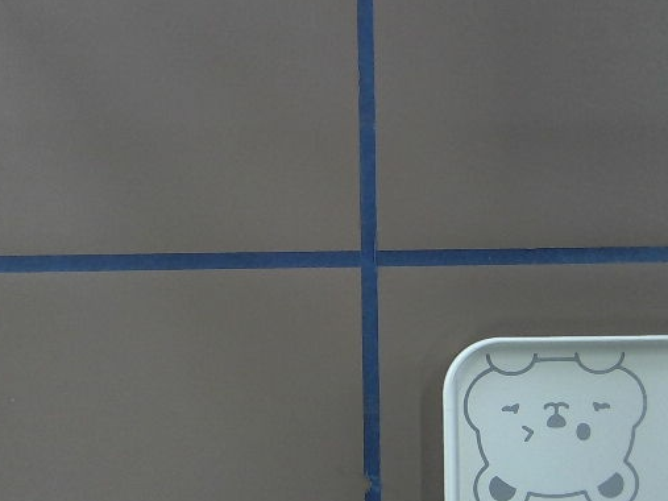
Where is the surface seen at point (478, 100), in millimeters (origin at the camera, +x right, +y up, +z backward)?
(89, 92, -377)

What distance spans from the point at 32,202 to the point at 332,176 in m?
0.180

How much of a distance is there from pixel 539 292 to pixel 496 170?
0.079m

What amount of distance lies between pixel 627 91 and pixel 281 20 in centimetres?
21.8

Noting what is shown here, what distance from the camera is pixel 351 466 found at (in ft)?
1.211

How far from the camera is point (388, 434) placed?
1.217 ft

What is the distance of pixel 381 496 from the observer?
1.213 ft

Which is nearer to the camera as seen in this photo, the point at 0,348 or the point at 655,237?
the point at 0,348

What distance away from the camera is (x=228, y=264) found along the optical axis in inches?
14.47

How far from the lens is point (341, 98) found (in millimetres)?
372

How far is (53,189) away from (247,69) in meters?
0.136

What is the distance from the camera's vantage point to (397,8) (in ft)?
1.230

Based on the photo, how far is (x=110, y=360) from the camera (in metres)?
0.362

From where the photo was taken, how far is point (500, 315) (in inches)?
14.81

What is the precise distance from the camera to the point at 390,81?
374 mm

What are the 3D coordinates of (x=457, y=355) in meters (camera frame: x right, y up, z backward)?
(0.075, -0.064, -0.374)

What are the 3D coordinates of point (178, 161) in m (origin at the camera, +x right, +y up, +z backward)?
(-0.093, 0.053, -0.366)

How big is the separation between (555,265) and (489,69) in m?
0.127

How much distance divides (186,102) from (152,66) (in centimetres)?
3.0
